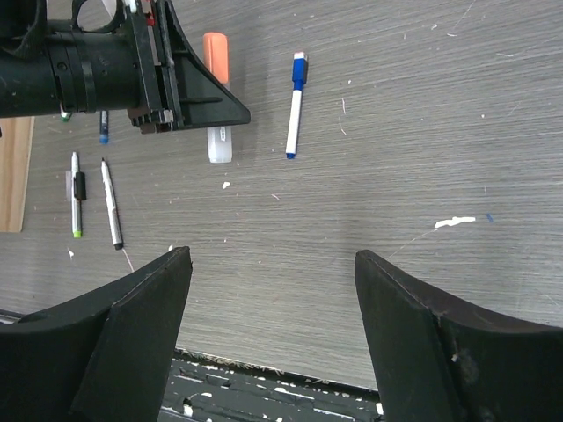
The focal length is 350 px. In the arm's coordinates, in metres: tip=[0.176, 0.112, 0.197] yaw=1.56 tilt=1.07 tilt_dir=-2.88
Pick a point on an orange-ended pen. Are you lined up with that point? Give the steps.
Orange-ended pen: at (215, 43)
Spot straight below the gripper: (364, 258)
Offset right in the picture ~ -0.105 m
Offset up in the picture ~ 0.191 m
Picture right, in the arm's axes = (cos(yaw), sin(yaw)) = (cos(1.56), sin(1.56)) = (0.011, 1.000)
Picture up, in the arm's axes = (-sin(yaw), cos(yaw)) = (-1.000, 0.011)
Move = offset right * picture right + offset up * picture up = -0.105 * (0.011, 1.000) + 0.191 * (-1.000, 0.011) = (-0.192, -0.103) m
Target = tip + move = (0.176, 0.112) + (-0.192, -0.103) = (-0.016, 0.009) m
Distance to move = sqrt((-0.192)**2 + (-0.103)**2) = 0.218 m
Lined up (within 0.02 m)? 0.218 >= 0.02, so no
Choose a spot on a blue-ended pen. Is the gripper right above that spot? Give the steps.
Blue-ended pen: at (300, 59)
Spot straight below the gripper: (364, 258)
Offset right in the picture ~ -0.053 m
Offset up in the picture ~ 0.202 m
Picture right, in the arm's axes = (cos(yaw), sin(yaw)) = (cos(1.56), sin(1.56)) = (0.011, 1.000)
Picture up, in the arm's axes = (-sin(yaw), cos(yaw)) = (-1.000, 0.011)
Move = offset right * picture right + offset up * picture up = -0.053 * (0.011, 1.000) + 0.202 * (-1.000, 0.011) = (-0.203, -0.051) m
Target = tip + move = (0.176, 0.112) + (-0.203, -0.051) = (-0.027, 0.061) m
Distance to move = sqrt((-0.203)**2 + (-0.051)**2) = 0.209 m
Lined up (within 0.02 m)? 0.209 >= 0.02, so no
